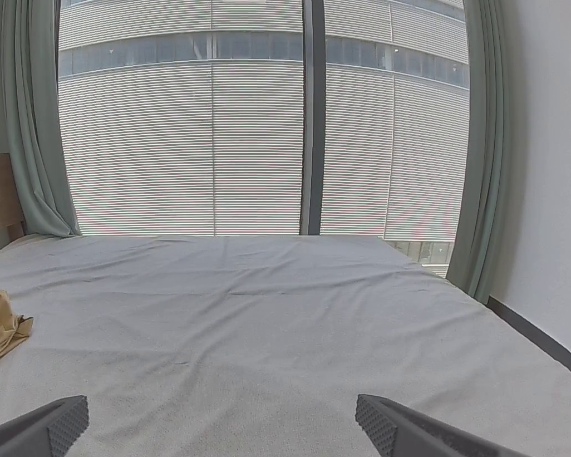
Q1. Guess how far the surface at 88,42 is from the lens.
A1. Roughly 1.17 metres.

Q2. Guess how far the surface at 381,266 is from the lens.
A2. Roughly 1.11 metres.

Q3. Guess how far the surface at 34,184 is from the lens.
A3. Roughly 1.10 metres.

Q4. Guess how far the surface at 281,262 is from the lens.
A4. Roughly 1.07 metres.

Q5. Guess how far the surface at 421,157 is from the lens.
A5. Roughly 1.59 metres.

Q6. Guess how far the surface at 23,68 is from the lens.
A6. Roughly 0.97 metres.

